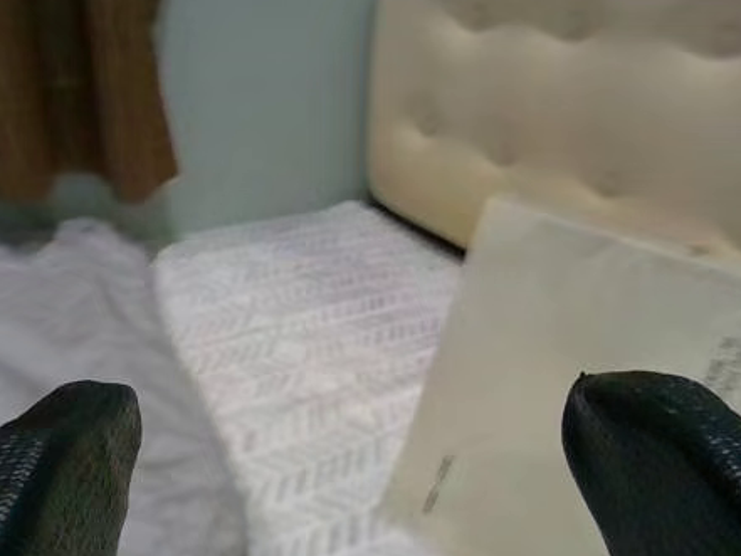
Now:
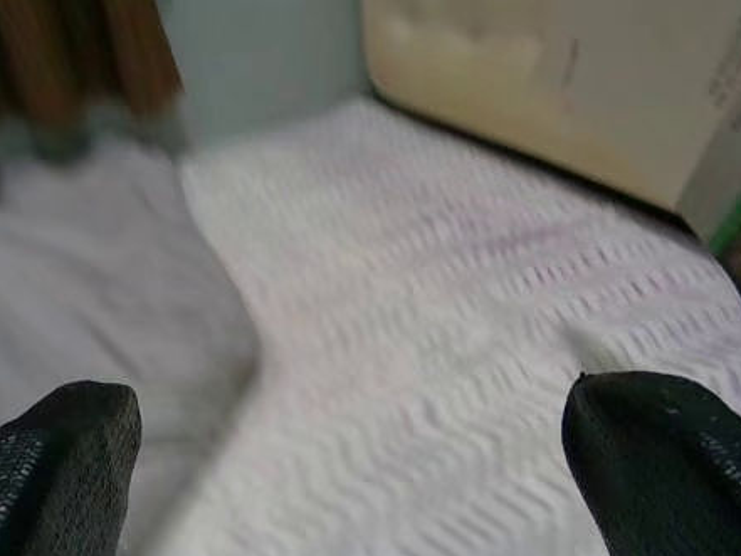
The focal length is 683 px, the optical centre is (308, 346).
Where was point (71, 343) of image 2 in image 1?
hidden
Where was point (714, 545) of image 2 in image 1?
on the gripper
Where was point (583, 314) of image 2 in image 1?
hidden
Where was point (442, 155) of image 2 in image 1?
[453, 282]
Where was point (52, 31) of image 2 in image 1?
[25, 98]
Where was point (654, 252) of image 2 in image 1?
hidden
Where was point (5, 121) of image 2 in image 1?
out of view
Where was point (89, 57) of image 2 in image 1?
[64, 130]
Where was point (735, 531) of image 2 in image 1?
on the gripper
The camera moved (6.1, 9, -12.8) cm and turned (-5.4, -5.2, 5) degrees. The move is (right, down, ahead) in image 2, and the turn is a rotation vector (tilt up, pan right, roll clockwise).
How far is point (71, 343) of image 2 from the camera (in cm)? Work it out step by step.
In image 1: hidden, so can't triangulate
Depth by eye ≈ 66.5 cm
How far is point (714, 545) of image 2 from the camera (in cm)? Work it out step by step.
In image 1: it moves with the camera, so can't triangulate
Depth by eye ≈ 6.7 cm
